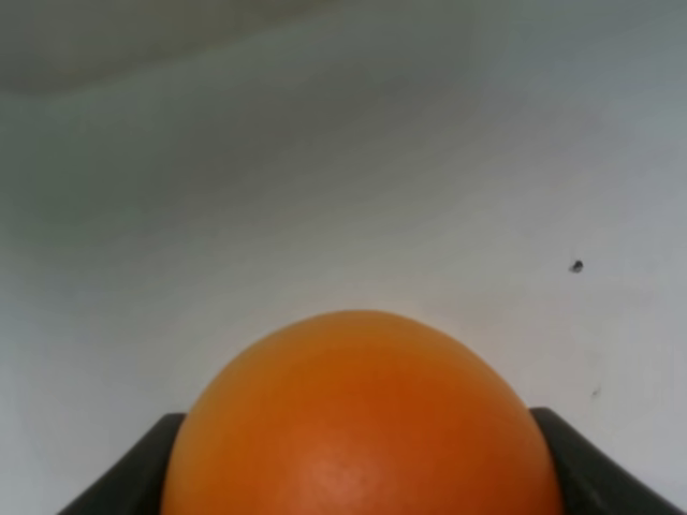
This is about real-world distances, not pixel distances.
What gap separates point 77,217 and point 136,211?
0.035 feet

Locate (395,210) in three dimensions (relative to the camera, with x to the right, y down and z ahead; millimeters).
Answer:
(10, -10, 124)

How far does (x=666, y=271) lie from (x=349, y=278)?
0.207ft

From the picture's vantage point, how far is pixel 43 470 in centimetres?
12.8

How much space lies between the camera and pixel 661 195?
127 millimetres

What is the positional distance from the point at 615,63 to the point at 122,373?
0.111m

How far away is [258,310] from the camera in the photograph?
0.413 feet

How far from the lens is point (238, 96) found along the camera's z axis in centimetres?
11.9

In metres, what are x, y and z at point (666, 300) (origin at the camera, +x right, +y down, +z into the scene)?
(0.065, 0.008, 0.131)

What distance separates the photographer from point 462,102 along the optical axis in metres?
0.122

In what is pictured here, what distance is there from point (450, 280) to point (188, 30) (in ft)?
0.222

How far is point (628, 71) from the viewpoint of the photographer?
123mm

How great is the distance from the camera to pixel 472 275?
0.128m

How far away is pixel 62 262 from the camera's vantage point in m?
0.122
